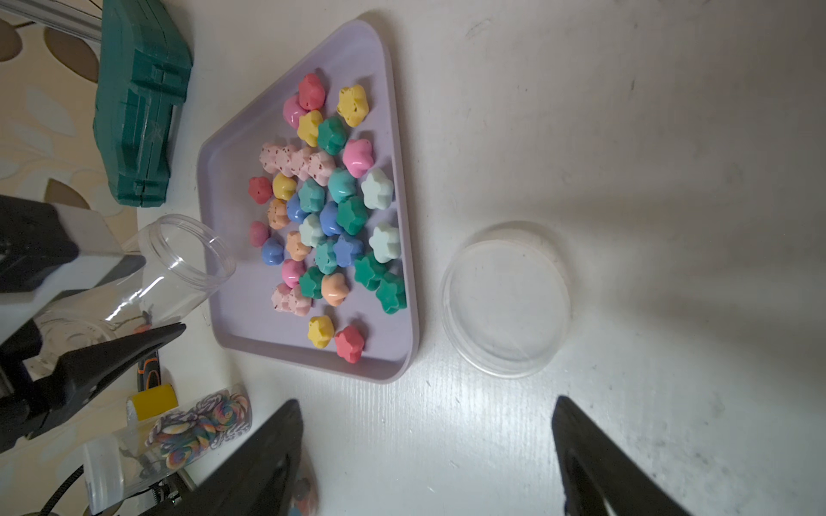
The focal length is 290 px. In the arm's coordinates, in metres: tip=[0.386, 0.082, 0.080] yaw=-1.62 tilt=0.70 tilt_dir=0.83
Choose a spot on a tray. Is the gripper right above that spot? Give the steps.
Tray: at (402, 357)
Going straight down, the gripper lands at: (497, 348)
Gap right in the picture ≈ -0.066 m
Gap up in the picture ≈ -0.019 m
Picture right, in the arm's axes = (cos(yaw), sin(yaw)) = (cos(-1.62), sin(-1.62)) = (-0.049, -0.999)
Picture up, in the arm's axes = (-sin(yaw), cos(yaw)) = (0.999, -0.049)
Move = gap right * picture right + gap up * picture up = -0.066 * (-0.049, -0.999) + (-0.019) * (0.999, -0.049) = (-0.016, 0.067) m
Target = tip + move = (0.386, 0.082) + (-0.016, 0.067) = (0.370, 0.149) m
Distance to move = sqrt((-0.016)^2 + 0.067^2) = 0.069 m
Lined up (within 0.02 m)? 0.069 >= 0.02, so no
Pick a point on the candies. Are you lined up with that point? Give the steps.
Candies: at (331, 213)
Going straight down, the gripper lands at: (497, 348)
Gap right in the picture ≈ -0.123 m
Gap up in the picture ≈ 0.073 m
Picture right, in the arm's axes = (cos(yaw), sin(yaw)) = (cos(-1.62), sin(-1.62)) = (-0.049, -0.999)
Picture up, in the arm's axes = (-sin(yaw), cos(yaw)) = (0.999, -0.049)
Move = gap right * picture right + gap up * picture up = -0.123 * (-0.049, -0.999) + 0.073 * (0.999, -0.049) = (0.079, 0.119) m
Target = tip + move = (0.386, 0.082) + (0.079, 0.119) = (0.465, 0.201) m
Distance to move = sqrt(0.079^2 + 0.119^2) = 0.143 m
Lined up (within 0.02 m)? 0.143 >= 0.02, so no
